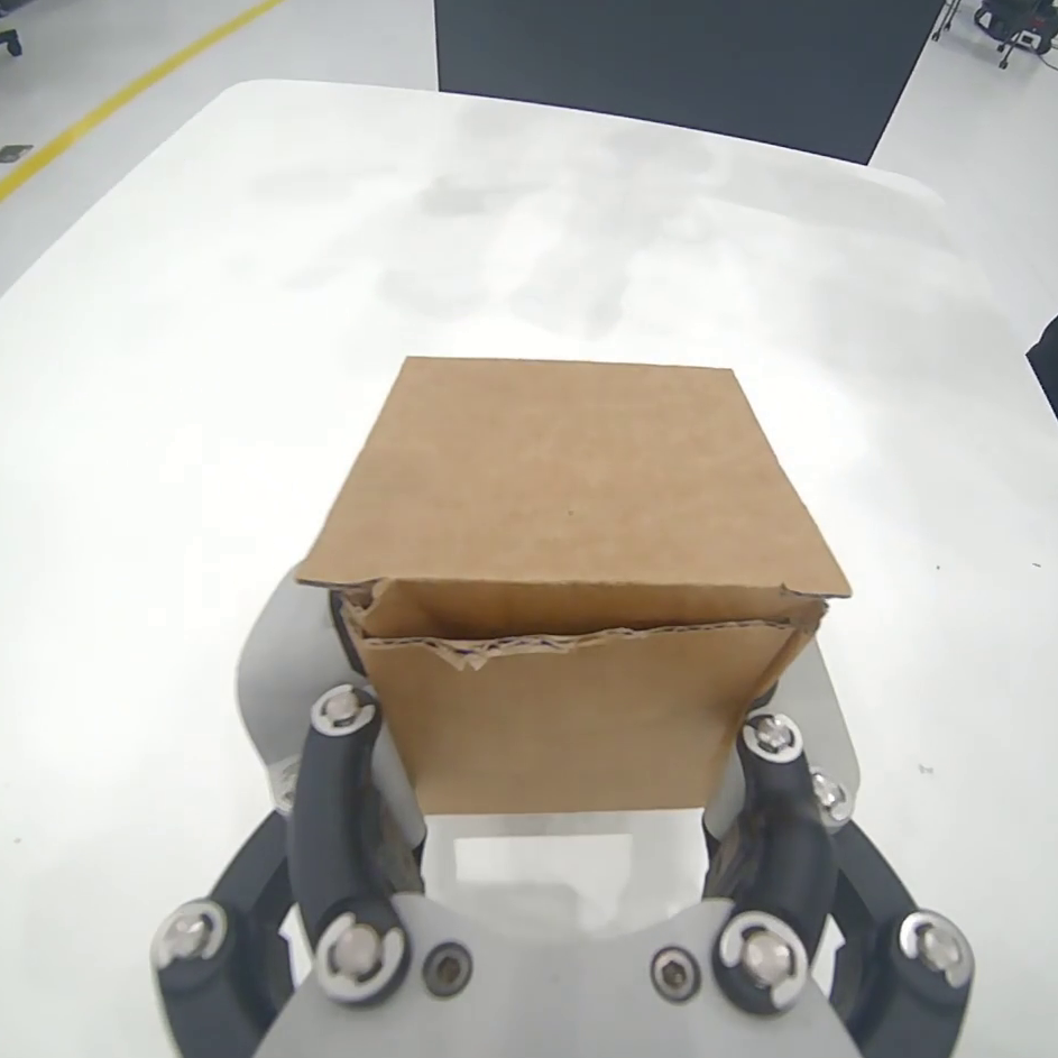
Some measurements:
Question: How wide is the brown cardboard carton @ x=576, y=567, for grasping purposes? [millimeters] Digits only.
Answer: 80

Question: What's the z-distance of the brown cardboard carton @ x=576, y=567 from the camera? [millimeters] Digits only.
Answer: 84

